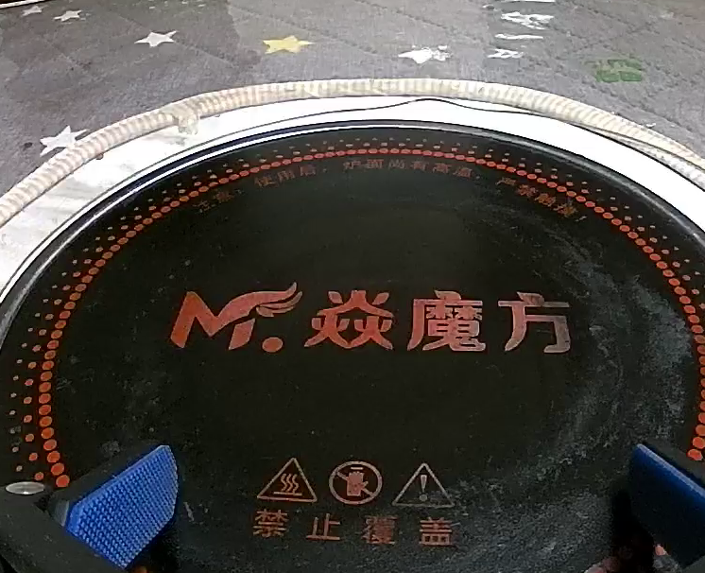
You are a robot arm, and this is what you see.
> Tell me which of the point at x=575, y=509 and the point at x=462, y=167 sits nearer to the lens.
point at x=575, y=509
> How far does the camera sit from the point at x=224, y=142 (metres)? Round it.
0.27
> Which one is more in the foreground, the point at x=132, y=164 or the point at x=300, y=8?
point at x=132, y=164
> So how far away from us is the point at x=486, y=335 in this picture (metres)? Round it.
0.18
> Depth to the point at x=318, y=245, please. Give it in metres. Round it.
0.22
